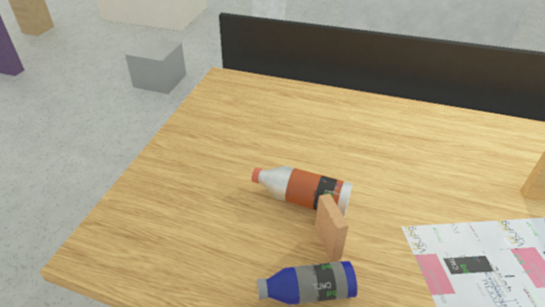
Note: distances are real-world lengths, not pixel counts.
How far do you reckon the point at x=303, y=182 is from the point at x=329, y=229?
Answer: Approx. 10.7 cm.
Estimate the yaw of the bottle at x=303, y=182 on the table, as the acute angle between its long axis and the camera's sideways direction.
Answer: Approx. 20°.
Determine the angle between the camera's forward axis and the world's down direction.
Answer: Approx. 47°.
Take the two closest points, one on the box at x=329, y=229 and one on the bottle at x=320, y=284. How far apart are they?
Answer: Approx. 2.0 cm.
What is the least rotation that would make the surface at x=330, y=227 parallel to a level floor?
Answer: Approx. 89°.
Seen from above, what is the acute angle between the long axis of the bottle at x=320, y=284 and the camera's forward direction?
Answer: Approx. 80°.
